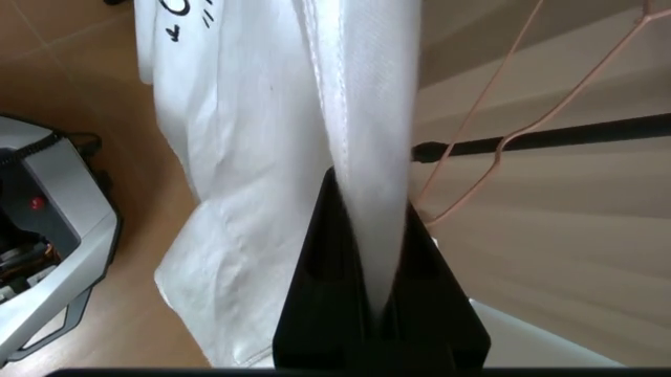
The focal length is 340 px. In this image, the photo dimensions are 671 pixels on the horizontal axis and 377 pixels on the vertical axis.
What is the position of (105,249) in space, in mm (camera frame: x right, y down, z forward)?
(-562, 148, 816)

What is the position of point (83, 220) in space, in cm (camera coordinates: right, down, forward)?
(-59.9, 7.3, 79.1)

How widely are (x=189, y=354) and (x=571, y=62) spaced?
136.0 centimetres

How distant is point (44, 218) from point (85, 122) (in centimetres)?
34.2

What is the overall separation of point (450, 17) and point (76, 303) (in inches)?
44.68

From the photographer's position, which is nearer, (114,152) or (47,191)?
(47,191)

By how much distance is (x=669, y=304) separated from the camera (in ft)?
2.238

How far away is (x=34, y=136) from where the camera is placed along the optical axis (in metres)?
0.728

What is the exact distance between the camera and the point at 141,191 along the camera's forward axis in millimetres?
1052

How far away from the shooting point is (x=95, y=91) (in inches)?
38.50

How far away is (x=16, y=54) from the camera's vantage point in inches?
35.12

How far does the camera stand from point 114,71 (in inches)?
39.18

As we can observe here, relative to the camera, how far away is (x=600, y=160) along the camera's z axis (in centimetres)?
61.9

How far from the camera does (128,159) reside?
1.028 m

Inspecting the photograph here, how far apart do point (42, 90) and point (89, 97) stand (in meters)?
0.110

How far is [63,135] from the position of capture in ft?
2.492

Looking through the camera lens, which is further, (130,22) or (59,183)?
(130,22)

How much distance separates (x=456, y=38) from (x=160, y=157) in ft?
3.041

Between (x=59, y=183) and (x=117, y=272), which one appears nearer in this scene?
(x=59, y=183)

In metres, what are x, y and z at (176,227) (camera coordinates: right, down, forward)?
(-0.524, 0.127, 1.115)

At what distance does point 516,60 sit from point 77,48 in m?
1.161
